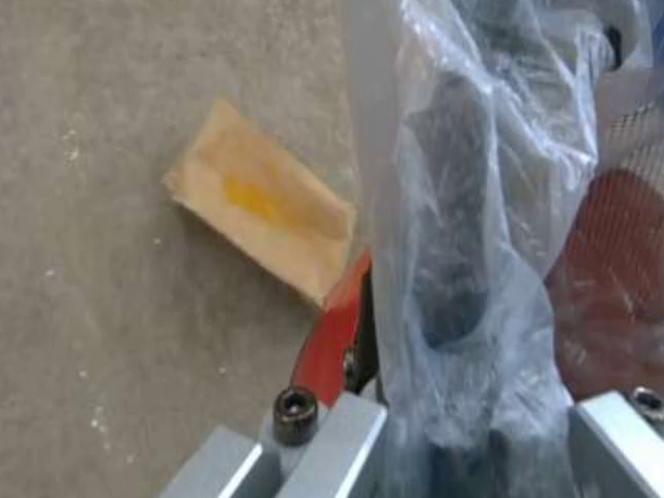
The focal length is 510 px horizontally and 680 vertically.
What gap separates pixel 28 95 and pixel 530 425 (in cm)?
49.8

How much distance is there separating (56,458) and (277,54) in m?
0.369

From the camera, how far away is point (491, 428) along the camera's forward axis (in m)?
0.089

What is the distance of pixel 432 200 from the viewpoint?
3.57 inches

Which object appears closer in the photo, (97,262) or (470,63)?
(470,63)

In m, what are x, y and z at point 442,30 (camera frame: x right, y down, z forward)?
(0.020, -0.030, 0.090)

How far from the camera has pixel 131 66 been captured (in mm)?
515

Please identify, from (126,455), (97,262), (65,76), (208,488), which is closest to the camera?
(208,488)

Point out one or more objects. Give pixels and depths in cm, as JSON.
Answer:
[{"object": "tan paper bag", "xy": [257, 200], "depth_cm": 42.9}]

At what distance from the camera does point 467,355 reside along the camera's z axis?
0.093 metres

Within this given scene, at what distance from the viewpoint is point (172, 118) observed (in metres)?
0.509

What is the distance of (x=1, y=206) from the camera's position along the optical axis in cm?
42.8

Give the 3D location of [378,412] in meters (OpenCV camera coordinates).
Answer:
(0.008, 0.022, 0.089)

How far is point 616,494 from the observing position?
74mm

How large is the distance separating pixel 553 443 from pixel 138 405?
38.1 centimetres

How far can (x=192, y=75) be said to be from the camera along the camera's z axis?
1.758 feet

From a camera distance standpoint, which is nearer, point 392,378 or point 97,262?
point 392,378

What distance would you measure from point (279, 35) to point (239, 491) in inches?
22.10
